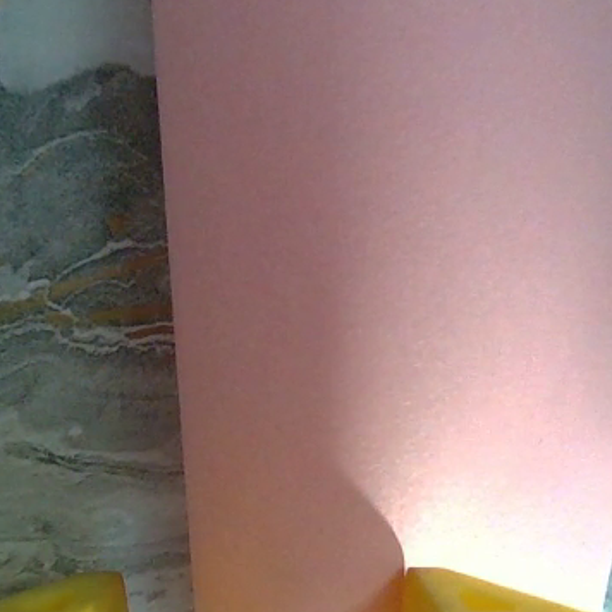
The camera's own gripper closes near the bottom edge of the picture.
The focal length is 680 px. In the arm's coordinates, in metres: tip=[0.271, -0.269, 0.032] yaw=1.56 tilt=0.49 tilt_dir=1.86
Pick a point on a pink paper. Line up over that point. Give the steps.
Pink paper: pixel (437, 145)
Where the gripper would land: (257, 601)
Offset right in the picture ≈ 0.021 m
Offset up in the picture ≈ 0.060 m
Picture right, in the arm's axes = (cos(yaw), sin(yaw)) = (cos(1.56), sin(1.56)) = (0.011, 1.000)
Picture up, in the arm's axes = (-sin(yaw), cos(yaw)) = (-1.000, 0.011)
Move = offset right × picture right + offset up × picture up = 0.021 × (0.011, 1.000) + 0.060 × (-1.000, 0.011) = (-0.060, 0.022) m
New position = tip + move = (0.271, -0.269) + (-0.060, 0.022) = (0.211, -0.247) m
Distance to move = √((-0.060)² + 0.022²) = 0.064 m
Already lined up (within 0.02 m)? 0.064 ≥ 0.02, so no
